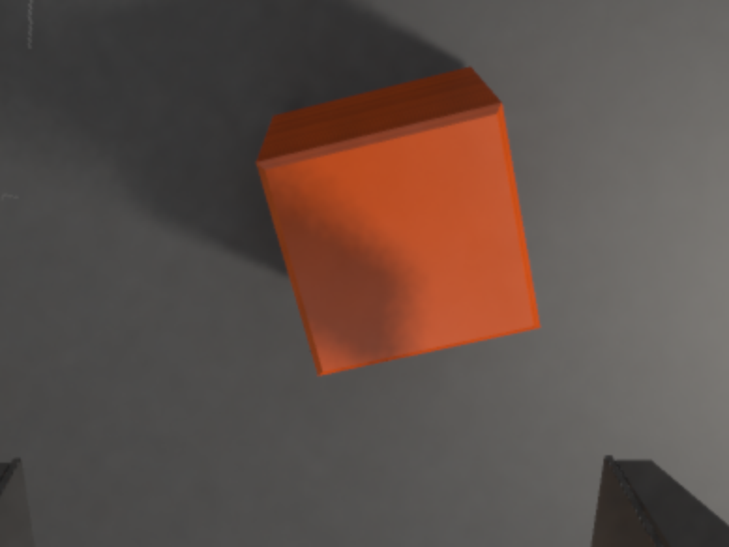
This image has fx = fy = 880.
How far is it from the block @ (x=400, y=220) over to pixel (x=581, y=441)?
Around 82 millimeters

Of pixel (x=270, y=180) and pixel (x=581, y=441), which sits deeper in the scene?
Pixel (x=581, y=441)

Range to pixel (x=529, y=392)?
Around 182 millimeters

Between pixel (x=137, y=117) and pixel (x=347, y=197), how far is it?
Around 52 millimeters

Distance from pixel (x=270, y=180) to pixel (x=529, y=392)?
Around 82 millimeters

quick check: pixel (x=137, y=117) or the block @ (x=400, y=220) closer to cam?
The block @ (x=400, y=220)

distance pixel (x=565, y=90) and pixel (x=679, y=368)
Around 63 millimeters

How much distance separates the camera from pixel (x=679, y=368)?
Around 181 millimeters

